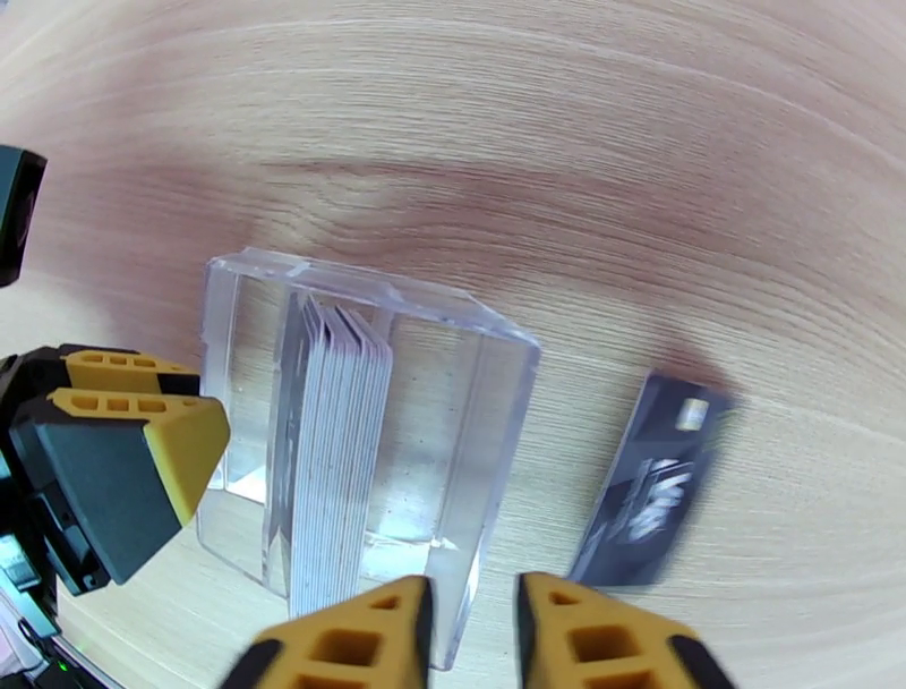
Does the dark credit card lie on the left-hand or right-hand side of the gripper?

Right

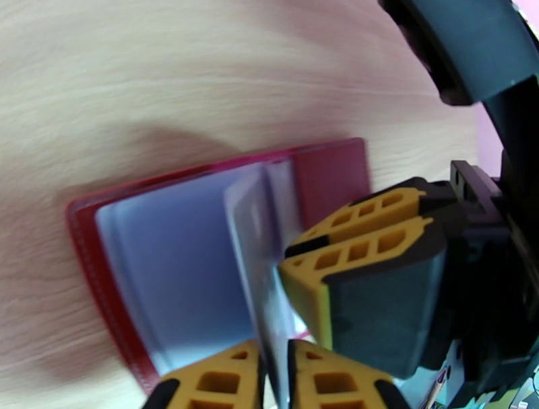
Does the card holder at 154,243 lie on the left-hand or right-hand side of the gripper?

Left

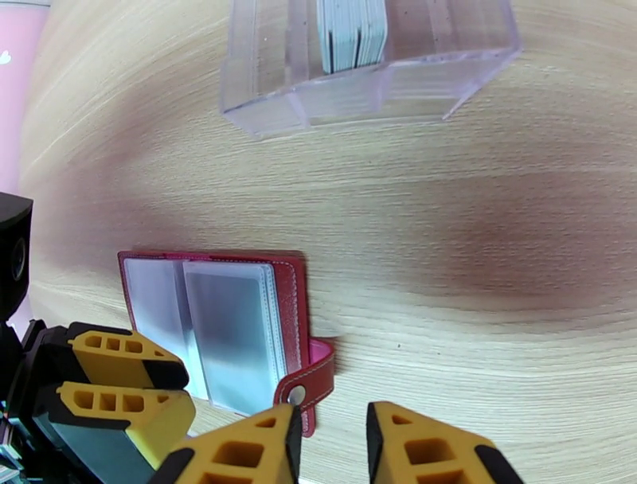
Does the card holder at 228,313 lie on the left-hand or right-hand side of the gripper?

Left

